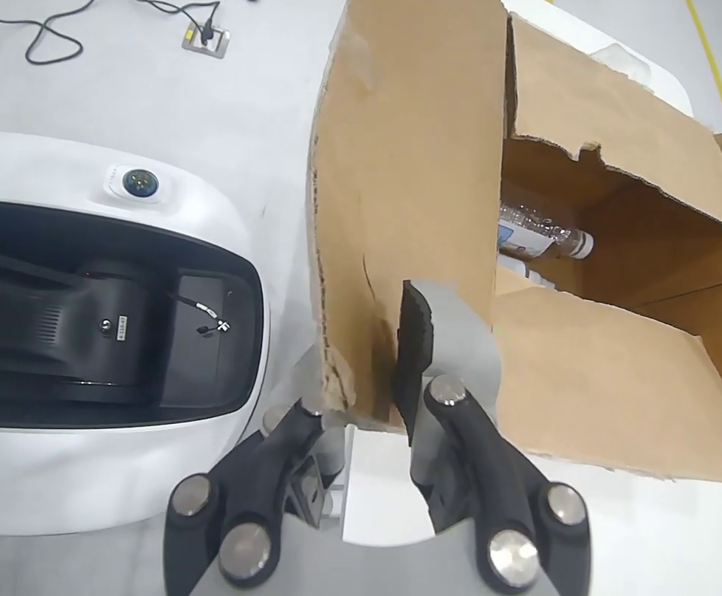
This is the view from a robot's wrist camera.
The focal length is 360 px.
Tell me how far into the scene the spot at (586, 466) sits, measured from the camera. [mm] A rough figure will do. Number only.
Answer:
346
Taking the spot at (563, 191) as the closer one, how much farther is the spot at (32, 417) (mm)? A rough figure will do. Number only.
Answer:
93
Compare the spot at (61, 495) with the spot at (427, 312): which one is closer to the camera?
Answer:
spot at (427, 312)
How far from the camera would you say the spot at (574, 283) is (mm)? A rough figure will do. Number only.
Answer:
395
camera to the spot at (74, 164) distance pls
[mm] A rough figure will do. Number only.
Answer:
549
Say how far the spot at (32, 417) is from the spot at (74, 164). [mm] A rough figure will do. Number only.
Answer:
370
